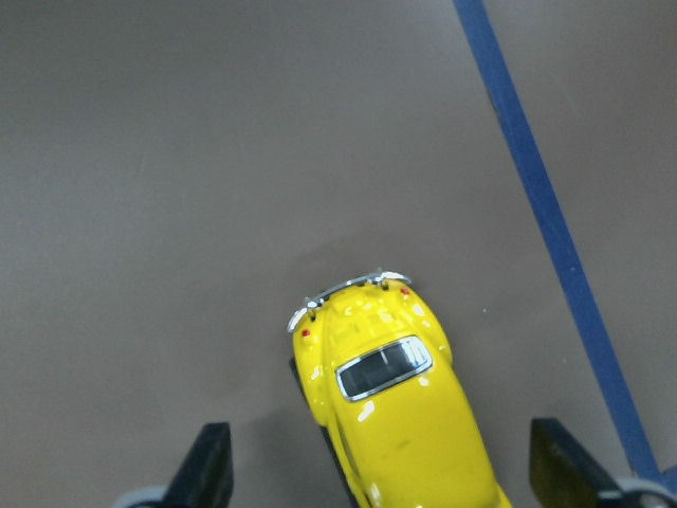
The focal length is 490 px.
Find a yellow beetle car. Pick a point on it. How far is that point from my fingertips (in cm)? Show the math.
Where the fingertips would meet: at (376, 431), depth ~ 16.0 cm
Yellow beetle car: at (372, 369), depth ~ 13.5 cm
Ahead = object depth - fingertip depth = 13.5 - 16.0 = -2.5 cm
Right of the fingertips ~ -0.3 cm
Down from the fingertips ~ -2.6 cm
Distance = sqrt(ahead**2 + right**2 + down**2) = sqrt((-2.5)**2 + (-0.3)**2 + (-2.6)**2) = 3.6 cm
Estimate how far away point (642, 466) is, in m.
0.182
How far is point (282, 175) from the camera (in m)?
0.165
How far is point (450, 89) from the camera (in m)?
0.172
